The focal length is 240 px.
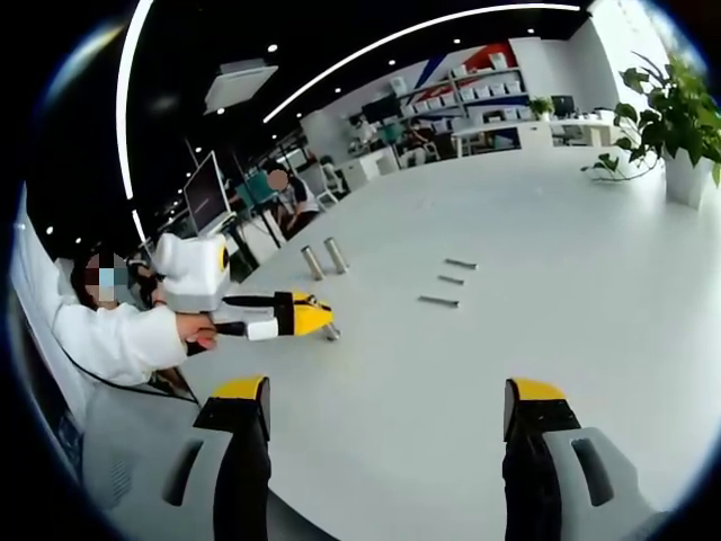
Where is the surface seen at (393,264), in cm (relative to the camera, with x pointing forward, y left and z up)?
(37.4, -2.9, 1.7)

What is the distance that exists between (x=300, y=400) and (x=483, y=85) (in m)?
5.703

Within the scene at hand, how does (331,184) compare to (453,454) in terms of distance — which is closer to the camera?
(453,454)

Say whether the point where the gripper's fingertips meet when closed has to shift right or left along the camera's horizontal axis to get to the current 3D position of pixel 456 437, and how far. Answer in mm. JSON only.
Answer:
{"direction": "right", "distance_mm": 55}

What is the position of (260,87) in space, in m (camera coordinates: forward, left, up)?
(2.422, 1.719, 2.816)

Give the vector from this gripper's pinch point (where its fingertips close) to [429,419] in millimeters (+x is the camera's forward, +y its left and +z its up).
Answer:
(32, -38, -51)

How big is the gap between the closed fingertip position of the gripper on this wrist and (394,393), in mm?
78

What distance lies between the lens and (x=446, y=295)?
270mm

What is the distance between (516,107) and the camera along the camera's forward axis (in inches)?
132.64

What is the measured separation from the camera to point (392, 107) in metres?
3.282

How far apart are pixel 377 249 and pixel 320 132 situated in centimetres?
533.2

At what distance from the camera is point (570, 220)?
0.282 meters

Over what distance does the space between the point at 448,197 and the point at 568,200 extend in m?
0.287

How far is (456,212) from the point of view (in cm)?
45.4

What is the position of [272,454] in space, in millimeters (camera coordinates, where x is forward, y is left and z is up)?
(165, 99, -173)

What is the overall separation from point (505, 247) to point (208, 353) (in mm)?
541

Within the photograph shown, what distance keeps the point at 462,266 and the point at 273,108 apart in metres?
5.151

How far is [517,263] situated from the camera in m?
0.263

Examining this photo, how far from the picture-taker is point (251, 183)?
1705 mm

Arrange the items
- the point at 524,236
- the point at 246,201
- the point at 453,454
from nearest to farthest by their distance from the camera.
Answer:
the point at 453,454
the point at 524,236
the point at 246,201

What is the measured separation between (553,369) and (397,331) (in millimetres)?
165

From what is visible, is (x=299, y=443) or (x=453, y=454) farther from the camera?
(x=299, y=443)

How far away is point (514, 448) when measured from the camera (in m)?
0.086

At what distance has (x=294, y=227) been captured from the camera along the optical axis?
2.391 m

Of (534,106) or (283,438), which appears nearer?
(283,438)

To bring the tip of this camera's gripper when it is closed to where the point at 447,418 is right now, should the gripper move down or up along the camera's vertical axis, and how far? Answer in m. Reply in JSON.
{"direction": "down", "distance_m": 0.048}

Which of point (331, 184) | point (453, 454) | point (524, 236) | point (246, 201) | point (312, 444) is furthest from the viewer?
point (331, 184)
